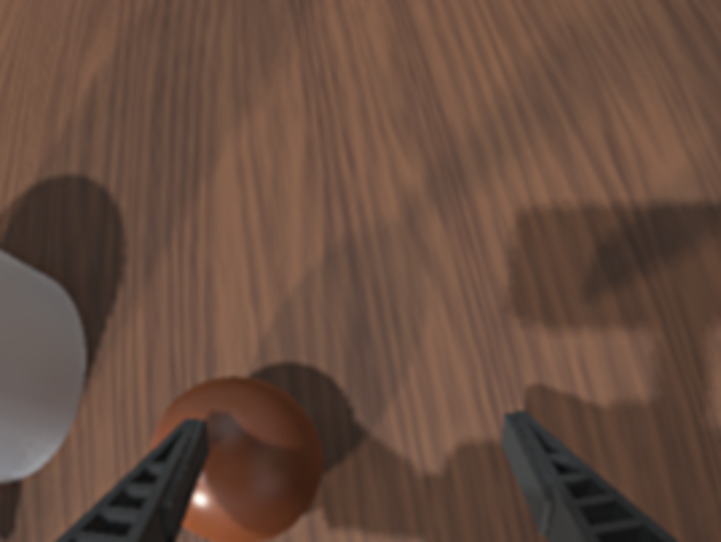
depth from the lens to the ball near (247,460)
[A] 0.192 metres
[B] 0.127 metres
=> [B]
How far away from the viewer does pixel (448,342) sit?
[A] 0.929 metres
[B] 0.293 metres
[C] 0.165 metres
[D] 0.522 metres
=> [C]
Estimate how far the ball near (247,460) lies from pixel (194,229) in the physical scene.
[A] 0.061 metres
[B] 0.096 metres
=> [B]
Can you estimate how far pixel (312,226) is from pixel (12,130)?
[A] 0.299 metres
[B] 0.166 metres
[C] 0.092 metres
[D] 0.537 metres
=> [B]
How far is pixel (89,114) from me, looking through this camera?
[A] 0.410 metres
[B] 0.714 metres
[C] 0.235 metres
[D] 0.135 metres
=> [C]
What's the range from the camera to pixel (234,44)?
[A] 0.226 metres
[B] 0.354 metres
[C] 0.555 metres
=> [A]
